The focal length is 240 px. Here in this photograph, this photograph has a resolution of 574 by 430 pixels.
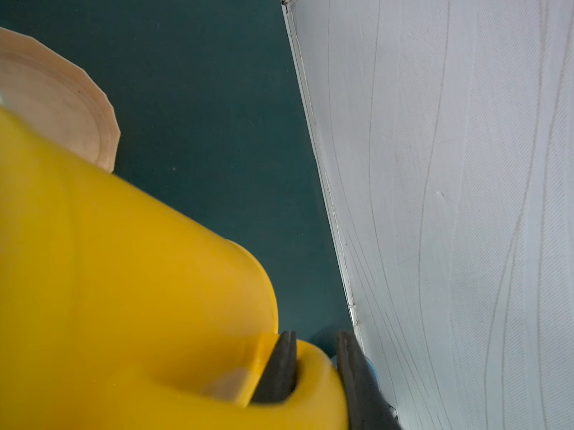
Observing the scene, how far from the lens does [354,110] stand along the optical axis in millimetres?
375

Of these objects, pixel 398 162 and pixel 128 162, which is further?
pixel 398 162

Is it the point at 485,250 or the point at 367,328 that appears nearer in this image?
the point at 485,250

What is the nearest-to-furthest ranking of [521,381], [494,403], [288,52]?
[521,381] → [494,403] → [288,52]

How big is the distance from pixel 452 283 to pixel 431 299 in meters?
0.042

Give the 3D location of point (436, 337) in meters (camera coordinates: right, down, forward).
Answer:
(0.218, 0.165, 0.332)

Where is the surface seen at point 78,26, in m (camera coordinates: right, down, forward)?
(-0.191, -0.163, 0.241)

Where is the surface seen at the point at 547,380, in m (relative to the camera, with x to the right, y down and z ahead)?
(0.278, 0.165, 0.232)

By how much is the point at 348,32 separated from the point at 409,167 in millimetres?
218

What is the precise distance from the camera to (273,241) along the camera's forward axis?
1.075 ft

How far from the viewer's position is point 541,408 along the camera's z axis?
242mm

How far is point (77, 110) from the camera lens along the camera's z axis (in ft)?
0.741

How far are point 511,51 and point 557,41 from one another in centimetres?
3.3

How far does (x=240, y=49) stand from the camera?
0.331 metres

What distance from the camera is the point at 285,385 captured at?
0.219 feet

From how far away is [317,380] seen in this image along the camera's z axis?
69mm

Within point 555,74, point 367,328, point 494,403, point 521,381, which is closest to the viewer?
point 555,74

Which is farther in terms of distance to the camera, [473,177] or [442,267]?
[442,267]

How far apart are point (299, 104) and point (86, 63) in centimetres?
24.9

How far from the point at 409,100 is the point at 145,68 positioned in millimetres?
311

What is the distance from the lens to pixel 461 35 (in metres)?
0.242

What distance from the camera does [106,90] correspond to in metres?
0.247

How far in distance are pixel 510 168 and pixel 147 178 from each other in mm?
372
